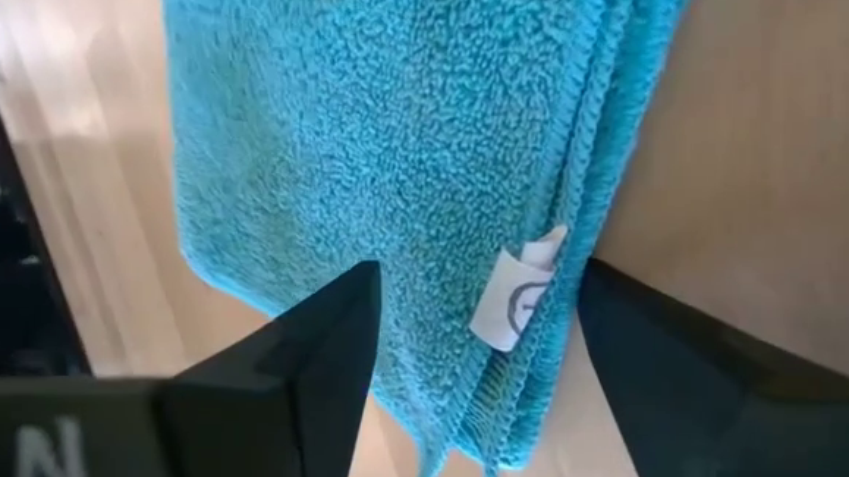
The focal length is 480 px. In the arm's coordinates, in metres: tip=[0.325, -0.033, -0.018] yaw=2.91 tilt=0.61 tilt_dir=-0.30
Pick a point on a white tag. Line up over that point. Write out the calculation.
White tag: pixel (518, 298)
Where the gripper would land: (475, 298)
Offset right in the picture ≈ 0.014 m
Offset up in the picture ≈ 0.007 m
Picture right, in the arm's axes = (cos(yaw), sin(yaw)) = (cos(2.91), sin(2.91)) = (-0.973, 0.230)
Picture up, in the arm's axes = (-sin(yaw), cos(yaw)) = (-0.230, -0.973)
Move = offset right × picture right + offset up × picture up = 0.014 × (-0.973, 0.230) + 0.007 × (-0.230, -0.973) = (-0.015, -0.004) m
Target = tip + move = (0.325, -0.033) + (-0.015, -0.004) = (0.310, -0.037) m
Length of the move = √((-0.015)² + (-0.004)²) = 0.016 m
Lined up before the move (within 0.02 m)? 0.016 < 0.02, so yes
